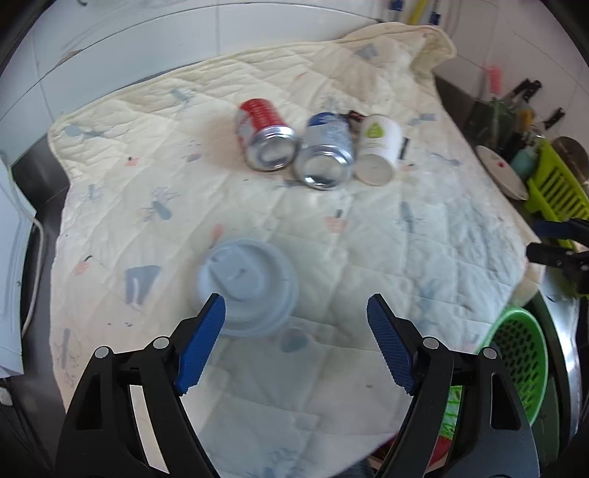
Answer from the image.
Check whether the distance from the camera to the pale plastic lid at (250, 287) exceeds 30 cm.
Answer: no
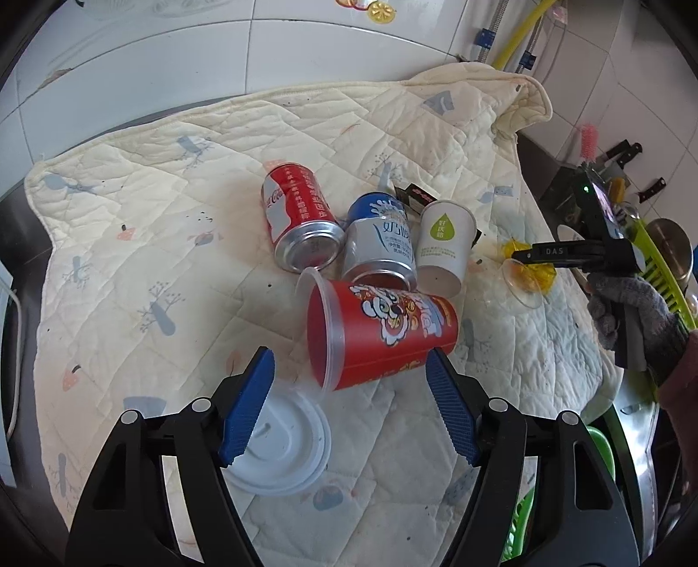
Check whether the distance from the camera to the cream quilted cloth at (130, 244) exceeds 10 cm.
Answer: yes
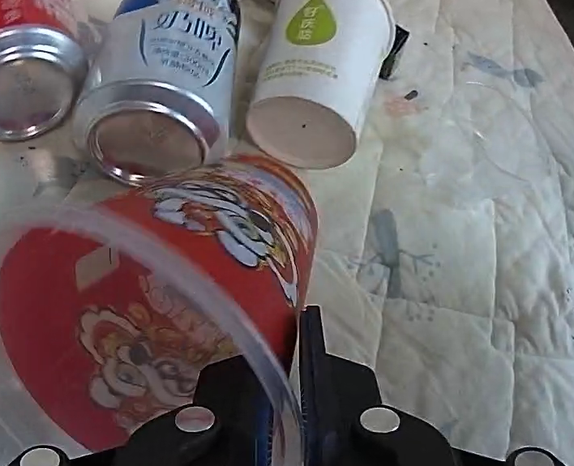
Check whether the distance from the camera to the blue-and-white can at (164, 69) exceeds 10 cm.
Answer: yes
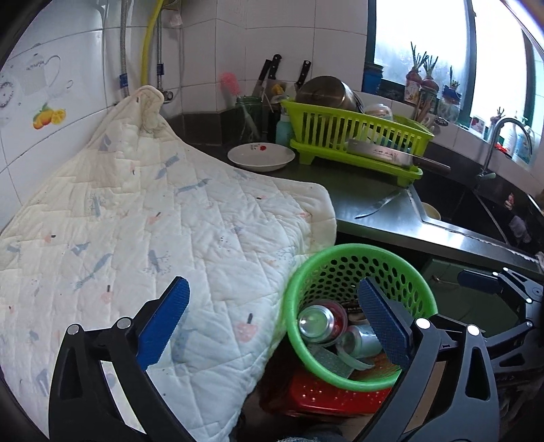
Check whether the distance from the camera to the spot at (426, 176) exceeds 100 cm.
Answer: no
